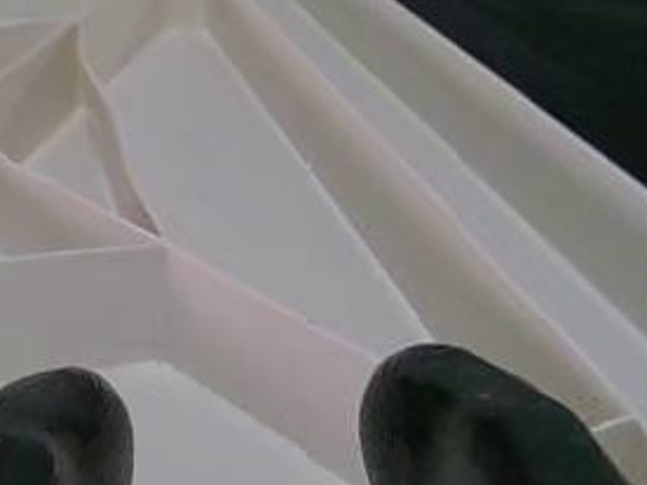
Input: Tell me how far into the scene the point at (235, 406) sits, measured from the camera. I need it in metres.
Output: About 0.210 m.
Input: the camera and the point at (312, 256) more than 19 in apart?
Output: No.
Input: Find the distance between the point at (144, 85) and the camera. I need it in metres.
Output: It's 0.364 m away.
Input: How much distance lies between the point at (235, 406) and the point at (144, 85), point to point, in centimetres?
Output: 18.9 cm
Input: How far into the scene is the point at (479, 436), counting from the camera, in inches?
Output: The camera is 3.2 in from the point at (479, 436).
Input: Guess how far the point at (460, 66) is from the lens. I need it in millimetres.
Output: Looks like 309 mm.
